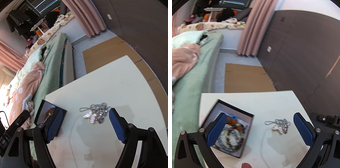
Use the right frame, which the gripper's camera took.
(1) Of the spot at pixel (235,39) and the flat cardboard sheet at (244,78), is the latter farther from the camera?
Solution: no
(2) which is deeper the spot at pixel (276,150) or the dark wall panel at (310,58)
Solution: the dark wall panel at (310,58)
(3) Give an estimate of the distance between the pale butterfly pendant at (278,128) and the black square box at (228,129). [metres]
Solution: roughly 0.17 metres
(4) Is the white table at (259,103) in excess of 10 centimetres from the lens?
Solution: yes
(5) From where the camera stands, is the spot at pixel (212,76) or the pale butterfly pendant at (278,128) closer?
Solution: the pale butterfly pendant at (278,128)
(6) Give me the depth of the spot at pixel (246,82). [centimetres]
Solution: roughly 105 centimetres
